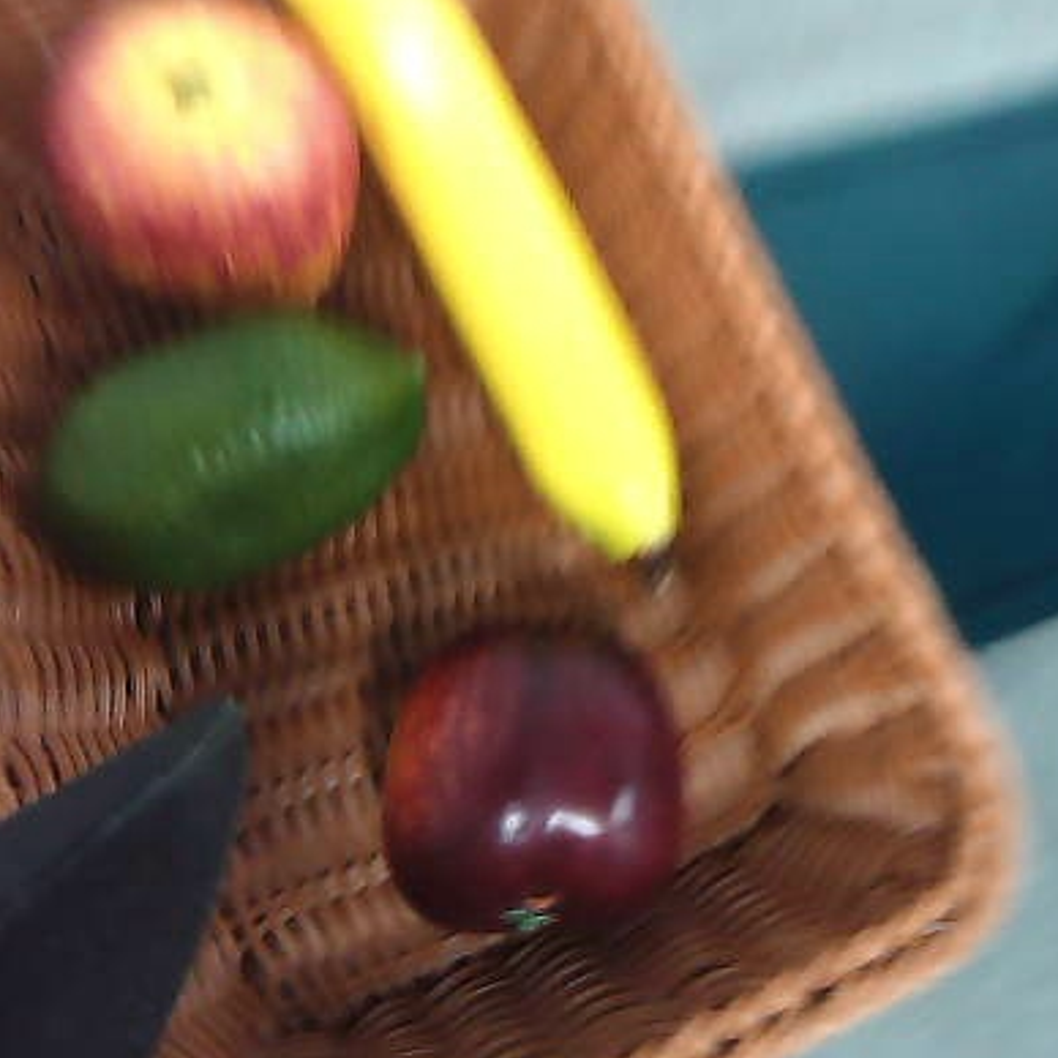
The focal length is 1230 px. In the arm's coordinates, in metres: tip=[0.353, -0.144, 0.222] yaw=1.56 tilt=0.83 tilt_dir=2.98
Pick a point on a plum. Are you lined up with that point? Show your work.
Plum: pixel (535, 775)
Where the gripper would land if lowered straight down: (571, 883)
Error right in the picture ≈ -0.008 m
Error up in the picture ≈ 0.019 m
Picture right, in the arm's axes = (cos(yaw), sin(yaw)) = (cos(1.56), sin(1.56)) = (0.011, 1.000)
Picture up, in the arm's axes = (-sin(yaw), cos(yaw)) = (-1.000, 0.011)
Move = error right × picture right + error up × picture up = -0.008 × (0.011, 1.000) + 0.019 × (-1.000, 0.011) = (-0.019, -0.008) m
Target = tip + move = (0.353, -0.144) + (-0.019, -0.008) = (0.334, -0.152) m
Length of the move = √((-0.019)² + (-0.008)²) = 0.021 m
Lined up (within 0.02 m)? 0.021 ≥ 0.02, so no
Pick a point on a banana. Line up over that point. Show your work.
Banana: pixel (464, 186)
Where the gripper would land if lowered straight down: (571, 883)
Error right in the picture ≈ -0.032 m
Error up in the picture ≈ 0.161 m
Picture right, in the arm's axes = (cos(yaw), sin(yaw)) = (cos(1.56), sin(1.56)) = (0.011, 1.000)
Picture up, in the arm's axes = (-sin(yaw), cos(yaw)) = (-1.000, 0.011)
Move = error right × picture right + error up × picture up = -0.032 × (0.011, 1.000) + 0.161 × (-1.000, 0.011) = (-0.161, -0.030) m
Target = tip + move = (0.353, -0.144) + (-0.161, -0.030) = (0.192, -0.174) m
Length of the move = √((-0.161)² + (-0.030)²) = 0.164 m
Lined up before the move (within 0.02 m)? 0.164 ≥ 0.02, so no
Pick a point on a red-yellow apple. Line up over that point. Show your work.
Red-yellow apple: pixel (205, 143)
Where the gripper would land if lowered straight down: (571, 883)
Error right in the picture ≈ -0.087 m
Error up in the picture ≈ 0.149 m
Picture right, in the arm's axes = (cos(yaw), sin(yaw)) = (cos(1.56), sin(1.56)) = (0.011, 1.000)
Picture up, in the arm's axes = (-sin(yaw), cos(yaw)) = (-1.000, 0.011)
Move = error right × picture right + error up × picture up = -0.087 × (0.011, 1.000) + 0.149 × (-1.000, 0.011) = (-0.150, -0.085) m
Target = tip + move = (0.353, -0.144) + (-0.150, -0.085) = (0.203, -0.229) m
Length of the move = √((-0.150)² + (-0.085)²) = 0.172 m
Lined up before the move (within 0.02 m)? 0.172 ≥ 0.02, so no
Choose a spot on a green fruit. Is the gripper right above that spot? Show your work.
Green fruit: pixel (230, 451)
Where the gripper would land if lowered straight down: (571, 883)
Error right in the picture ≈ -0.075 m
Error up in the picture ≈ 0.084 m
Picture right, in the arm's axes = (cos(yaw), sin(yaw)) = (cos(1.56), sin(1.56)) = (0.011, 1.000)
Picture up, in the arm's axes = (-sin(yaw), cos(yaw)) = (-1.000, 0.011)
Move = error right × picture right + error up × picture up = -0.075 × (0.011, 1.000) + 0.084 × (-1.000, 0.011) = (-0.085, -0.074) m
Target = tip + move = (0.353, -0.144) + (-0.085, -0.074) = (0.268, -0.218) m
Length of the move = √((-0.085)² + (-0.074)²) = 0.113 m
Lined up (within 0.02 m)? 0.113 ≥ 0.02, so no
